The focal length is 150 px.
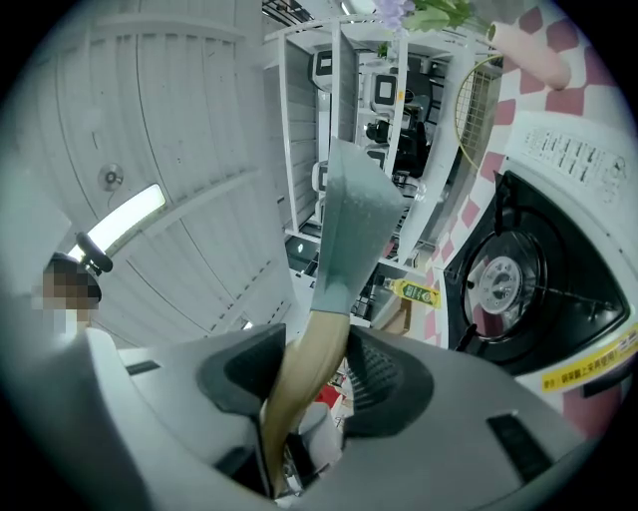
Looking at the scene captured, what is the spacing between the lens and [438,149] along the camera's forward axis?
87.6 cm

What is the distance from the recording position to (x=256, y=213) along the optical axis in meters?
2.445

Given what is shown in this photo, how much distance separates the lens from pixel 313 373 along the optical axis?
0.239 feet

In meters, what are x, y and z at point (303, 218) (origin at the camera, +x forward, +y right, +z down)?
(1.782, -0.170, -0.420)

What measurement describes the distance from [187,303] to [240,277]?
1.019 m

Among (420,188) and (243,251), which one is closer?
(420,188)

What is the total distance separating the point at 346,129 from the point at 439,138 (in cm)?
78.9

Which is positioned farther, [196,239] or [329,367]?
[196,239]

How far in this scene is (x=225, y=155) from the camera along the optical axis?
5.098 feet

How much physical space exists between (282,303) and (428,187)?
4.511m

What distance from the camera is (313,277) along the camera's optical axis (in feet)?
17.688

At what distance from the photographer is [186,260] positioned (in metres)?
1.519

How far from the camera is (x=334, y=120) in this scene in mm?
846

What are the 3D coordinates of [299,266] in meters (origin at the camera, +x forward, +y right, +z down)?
(5.995, -0.726, 0.559)

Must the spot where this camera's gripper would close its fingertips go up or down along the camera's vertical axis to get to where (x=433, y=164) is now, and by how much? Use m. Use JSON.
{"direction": "up", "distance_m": 0.793}

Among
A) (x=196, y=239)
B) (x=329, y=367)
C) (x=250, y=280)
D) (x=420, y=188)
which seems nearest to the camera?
(x=329, y=367)

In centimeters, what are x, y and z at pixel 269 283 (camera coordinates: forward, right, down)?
(344.7, -113.7, 73.3)

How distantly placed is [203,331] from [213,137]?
2.786 metres

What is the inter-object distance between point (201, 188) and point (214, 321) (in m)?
2.086

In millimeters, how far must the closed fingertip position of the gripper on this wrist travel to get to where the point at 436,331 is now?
414

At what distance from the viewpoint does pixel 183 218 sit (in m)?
1.353

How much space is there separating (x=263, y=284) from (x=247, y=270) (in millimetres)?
504

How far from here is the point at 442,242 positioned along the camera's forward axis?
17.05 inches

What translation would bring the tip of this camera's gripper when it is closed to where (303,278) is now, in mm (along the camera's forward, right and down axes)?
(5285, -504, 885)

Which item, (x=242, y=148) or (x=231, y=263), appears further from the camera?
(x=231, y=263)

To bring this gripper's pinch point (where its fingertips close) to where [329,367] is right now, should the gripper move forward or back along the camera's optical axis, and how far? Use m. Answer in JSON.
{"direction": "back", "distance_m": 0.031}

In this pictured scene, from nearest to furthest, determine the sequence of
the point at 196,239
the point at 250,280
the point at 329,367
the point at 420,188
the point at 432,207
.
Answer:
the point at 329,367
the point at 432,207
the point at 420,188
the point at 196,239
the point at 250,280
